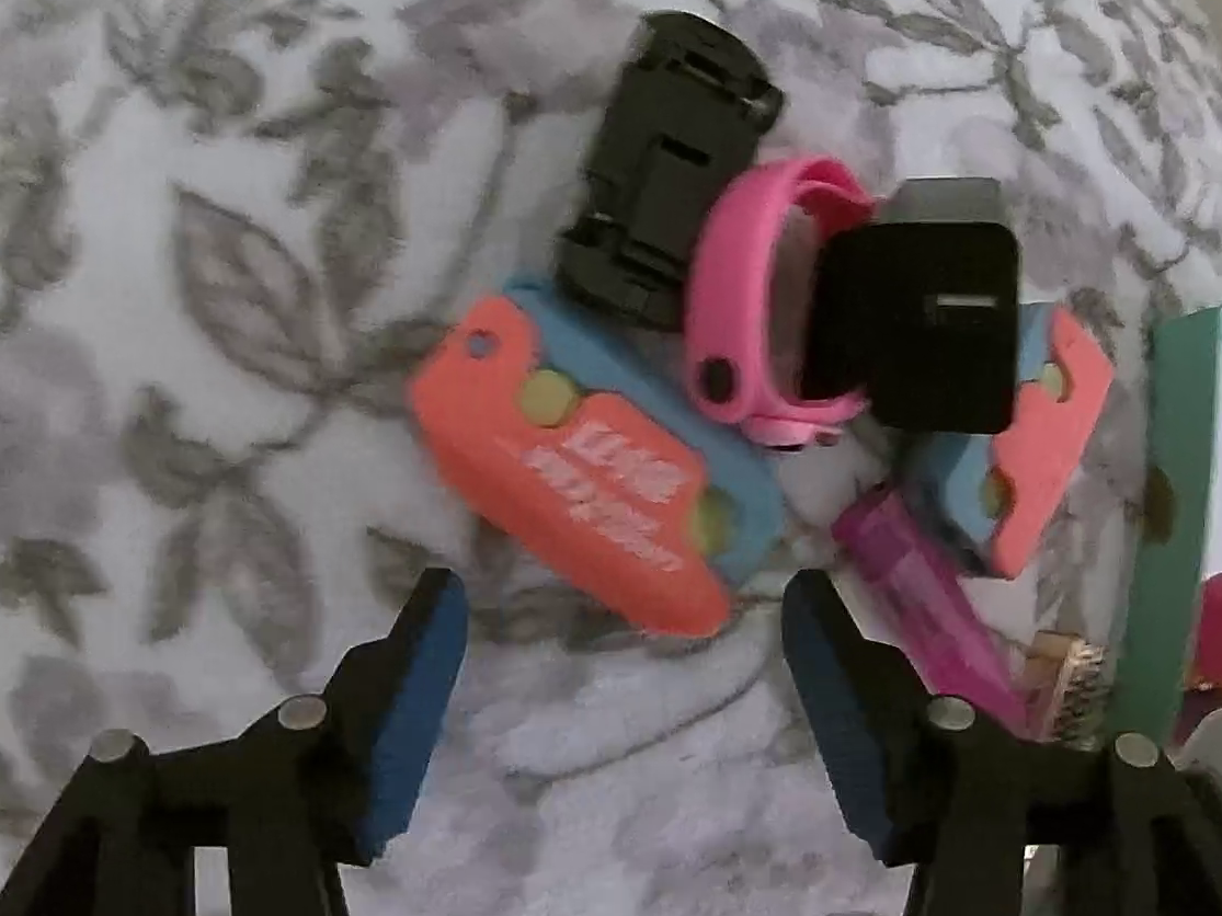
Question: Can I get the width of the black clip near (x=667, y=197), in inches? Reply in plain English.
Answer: In reality, the black clip near (x=667, y=197) is 0.8 in wide.

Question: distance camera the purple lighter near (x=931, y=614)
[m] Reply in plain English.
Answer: The camera sees the purple lighter near (x=931, y=614) at a depth of 0.103 m.

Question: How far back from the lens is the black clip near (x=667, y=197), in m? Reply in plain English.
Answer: The distance from the camera to the black clip near (x=667, y=197) is 0.091 m.

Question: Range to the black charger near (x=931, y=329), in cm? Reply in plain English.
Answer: The estimated depth of the black charger near (x=931, y=329) from the camera is 8.4 cm.

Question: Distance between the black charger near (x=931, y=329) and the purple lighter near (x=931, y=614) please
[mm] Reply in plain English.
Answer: The black charger near (x=931, y=329) and the purple lighter near (x=931, y=614) are 51 mm apart.

